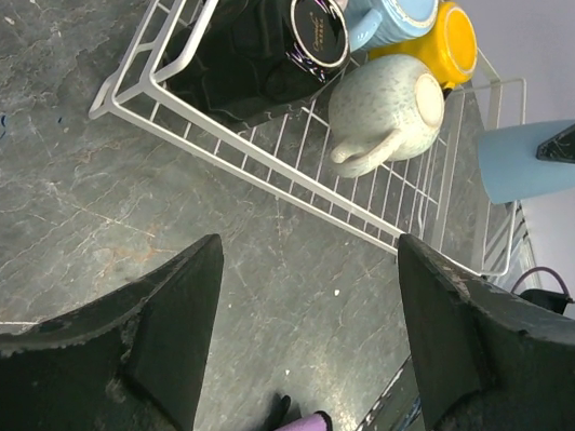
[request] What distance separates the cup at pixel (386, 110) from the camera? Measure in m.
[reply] 0.351 meters
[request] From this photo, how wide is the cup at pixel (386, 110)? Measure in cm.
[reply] 10.4 centimeters
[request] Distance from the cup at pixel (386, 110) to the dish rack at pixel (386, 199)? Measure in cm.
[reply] 20.4 centimeters
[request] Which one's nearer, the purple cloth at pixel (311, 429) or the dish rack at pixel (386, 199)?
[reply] the purple cloth
